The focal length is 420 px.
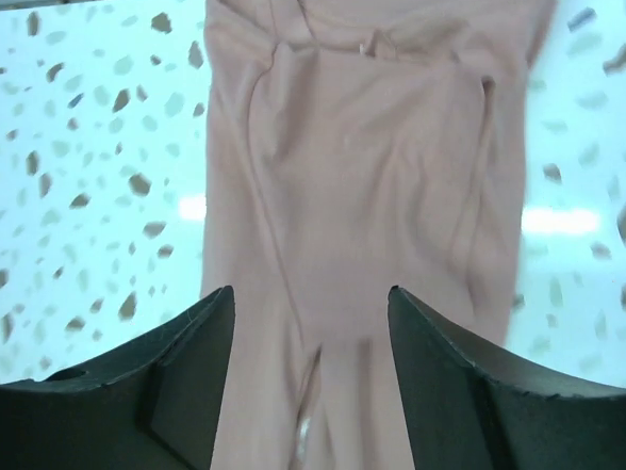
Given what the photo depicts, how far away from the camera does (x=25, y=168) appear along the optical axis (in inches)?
14.46

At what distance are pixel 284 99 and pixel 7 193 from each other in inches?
10.73

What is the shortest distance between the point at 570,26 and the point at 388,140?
127 mm

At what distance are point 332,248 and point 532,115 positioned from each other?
0.15 meters

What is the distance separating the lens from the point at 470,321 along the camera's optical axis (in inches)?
10.83

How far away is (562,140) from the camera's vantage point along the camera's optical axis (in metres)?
0.26

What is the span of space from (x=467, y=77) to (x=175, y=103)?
21.4cm

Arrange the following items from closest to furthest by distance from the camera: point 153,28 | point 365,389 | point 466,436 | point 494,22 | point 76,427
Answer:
point 76,427 < point 466,436 < point 494,22 < point 365,389 < point 153,28

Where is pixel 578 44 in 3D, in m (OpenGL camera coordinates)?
(0.162, 0.116, -0.255)

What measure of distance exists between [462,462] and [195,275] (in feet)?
0.92

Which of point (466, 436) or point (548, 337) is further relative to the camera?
point (548, 337)

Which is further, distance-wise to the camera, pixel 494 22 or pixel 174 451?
pixel 494 22

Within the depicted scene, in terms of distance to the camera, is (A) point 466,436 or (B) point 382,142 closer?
(A) point 466,436

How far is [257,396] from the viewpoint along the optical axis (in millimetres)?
311

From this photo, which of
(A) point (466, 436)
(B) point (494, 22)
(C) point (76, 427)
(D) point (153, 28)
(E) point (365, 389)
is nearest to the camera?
(C) point (76, 427)

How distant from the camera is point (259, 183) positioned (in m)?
0.30

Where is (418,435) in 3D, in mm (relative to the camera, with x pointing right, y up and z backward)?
(27, -51, -106)

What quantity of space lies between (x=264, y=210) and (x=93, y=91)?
18.3cm

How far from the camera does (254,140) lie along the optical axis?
29.9 centimetres

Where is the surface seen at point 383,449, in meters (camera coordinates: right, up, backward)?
(0.049, -0.149, -0.286)

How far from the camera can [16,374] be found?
0.38m

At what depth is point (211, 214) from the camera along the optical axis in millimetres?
310

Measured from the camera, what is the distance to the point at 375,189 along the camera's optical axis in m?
0.29
